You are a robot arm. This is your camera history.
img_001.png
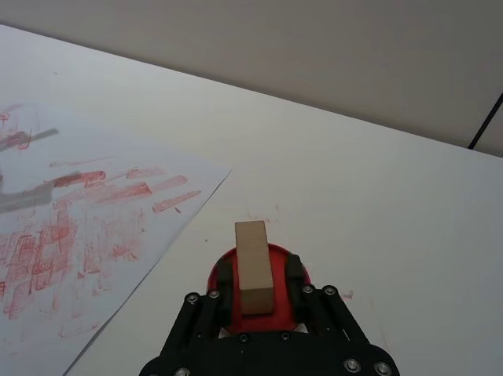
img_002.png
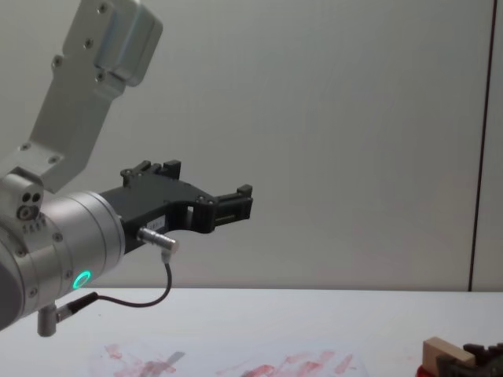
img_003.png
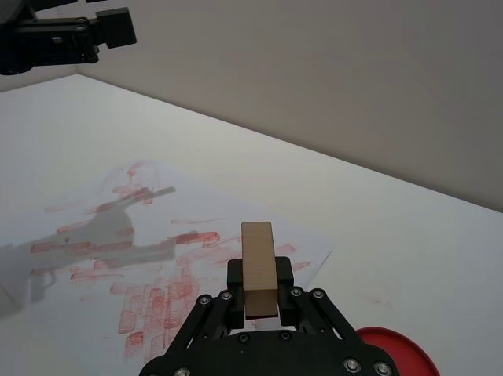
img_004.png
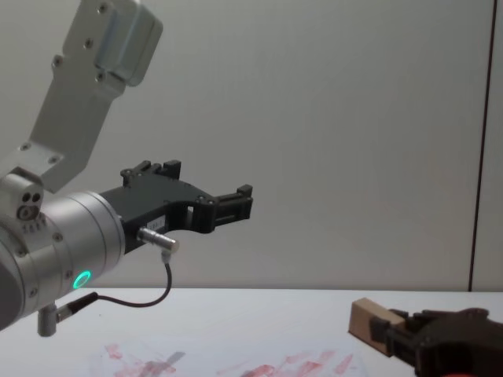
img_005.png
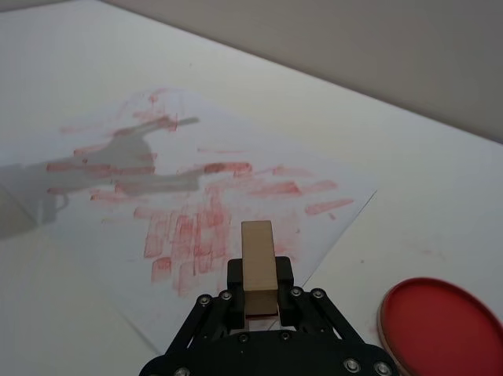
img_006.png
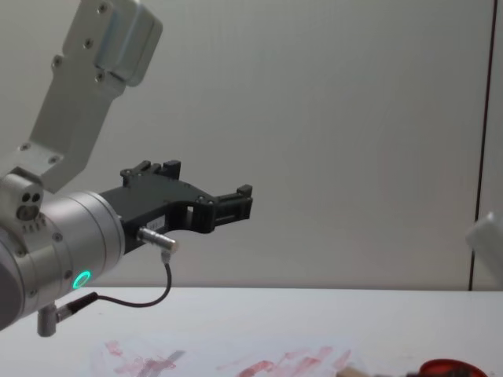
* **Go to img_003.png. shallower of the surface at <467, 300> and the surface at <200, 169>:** The surface at <467, 300>.
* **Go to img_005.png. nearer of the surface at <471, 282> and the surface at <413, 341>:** The surface at <413, 341>.
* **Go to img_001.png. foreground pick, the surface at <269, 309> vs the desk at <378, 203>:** The surface at <269, 309>.
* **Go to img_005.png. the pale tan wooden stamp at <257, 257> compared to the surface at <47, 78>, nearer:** The pale tan wooden stamp at <257, 257>.
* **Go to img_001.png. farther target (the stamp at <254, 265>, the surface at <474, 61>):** The surface at <474, 61>.
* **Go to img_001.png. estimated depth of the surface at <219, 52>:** 39.8 cm.
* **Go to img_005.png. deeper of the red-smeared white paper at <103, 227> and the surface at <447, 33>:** The surface at <447, 33>.
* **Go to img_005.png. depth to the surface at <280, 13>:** 41.9 cm.
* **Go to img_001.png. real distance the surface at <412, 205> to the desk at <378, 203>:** 2.9 cm.
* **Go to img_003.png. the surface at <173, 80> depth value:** 55.8 cm.
